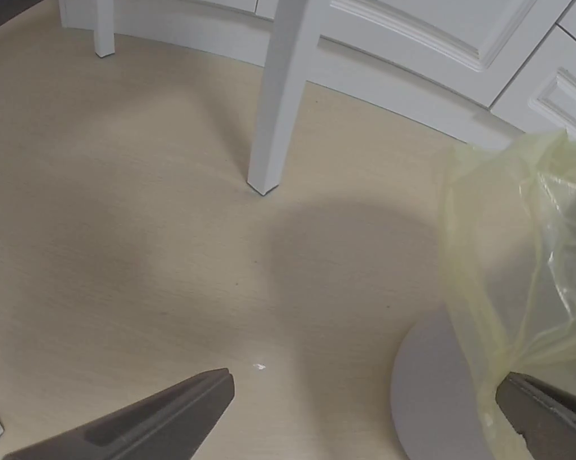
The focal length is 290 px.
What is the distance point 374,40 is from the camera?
36.5 cm

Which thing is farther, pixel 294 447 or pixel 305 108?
pixel 305 108

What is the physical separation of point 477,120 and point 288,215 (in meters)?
0.390

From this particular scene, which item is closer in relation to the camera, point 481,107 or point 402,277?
point 402,277

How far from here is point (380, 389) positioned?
21.9 centimetres

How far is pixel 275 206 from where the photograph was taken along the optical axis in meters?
0.306

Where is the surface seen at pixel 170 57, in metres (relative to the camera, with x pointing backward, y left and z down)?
(-0.425, 0.197, -0.267)

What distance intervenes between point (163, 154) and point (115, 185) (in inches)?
2.41

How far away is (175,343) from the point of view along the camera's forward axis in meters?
0.219

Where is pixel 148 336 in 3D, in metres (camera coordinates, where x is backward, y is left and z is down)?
(-0.218, 0.112, 0.080)

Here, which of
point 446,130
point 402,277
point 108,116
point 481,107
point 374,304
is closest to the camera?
point 374,304

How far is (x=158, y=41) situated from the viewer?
1.465ft

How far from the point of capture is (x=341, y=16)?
13.76 inches

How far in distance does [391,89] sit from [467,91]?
0.127m

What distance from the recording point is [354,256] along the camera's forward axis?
28.9 cm

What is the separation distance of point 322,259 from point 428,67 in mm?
340

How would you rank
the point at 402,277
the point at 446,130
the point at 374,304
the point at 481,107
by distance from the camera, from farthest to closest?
1. the point at 446,130
2. the point at 481,107
3. the point at 402,277
4. the point at 374,304

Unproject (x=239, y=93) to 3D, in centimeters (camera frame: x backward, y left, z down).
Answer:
(-40.4, 7.5, -19.3)

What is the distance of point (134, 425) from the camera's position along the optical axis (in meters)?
0.058

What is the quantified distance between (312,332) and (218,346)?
0.076 meters

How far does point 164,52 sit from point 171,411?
52.2cm

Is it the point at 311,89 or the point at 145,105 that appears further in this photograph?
the point at 311,89

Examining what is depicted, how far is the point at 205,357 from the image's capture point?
0.217 m
